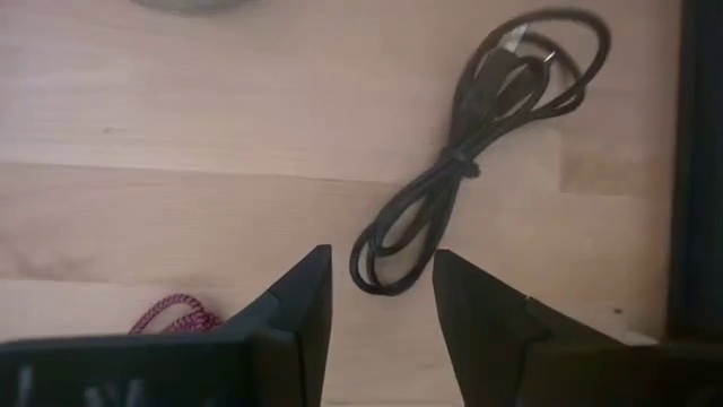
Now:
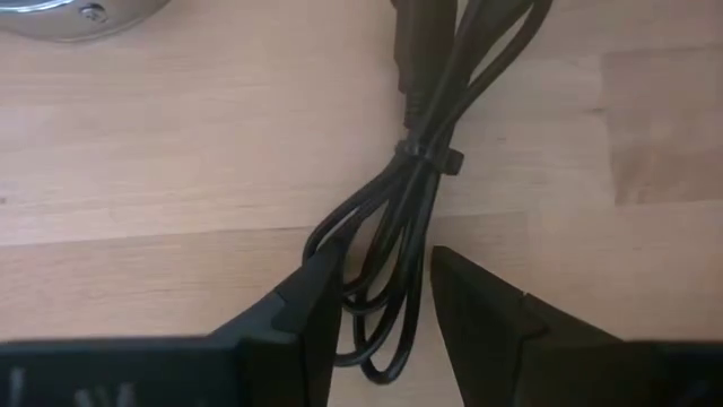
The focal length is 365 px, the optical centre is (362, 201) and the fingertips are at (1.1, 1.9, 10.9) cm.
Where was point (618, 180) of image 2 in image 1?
[563, 174]
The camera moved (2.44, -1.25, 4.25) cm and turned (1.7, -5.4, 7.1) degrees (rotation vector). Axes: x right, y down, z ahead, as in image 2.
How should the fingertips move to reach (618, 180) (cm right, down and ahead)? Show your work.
Match in image 1: (563, 174)
Lens distortion: small
Without the rotation = (563, 174) rotated by (-1.7, 5.4, -7.1) degrees = (605, 155)
Disparity in y = 155 - 180 = -25 px
Pixels from centre = 155 - 201 = -46 px
Depth = (focal length × move down - pixels from centre × move ahead) / disparity = (365 × (-1.25) - (-46) × 4.25) / (-25) = (-456.25 - (-195.5)) / (-25) = -260.75 / (-25) = 10.4 cm
Right of the camera = (x - centre x) × depth / focal length = (618 - 362) × 10.4 / 365 = 7.3 cm
Down from the camera = (y - centre y) × depth / focal length = (180 - 201) × 10.4 / 365 = -0.6 cm
Offset = (right, down, depth) - fingertips = (7.3, -0.6, 10.4) - (1.1, 1.9, 10.9) = (6.2, -2.5, -0.5) cm
Between the fingers? no
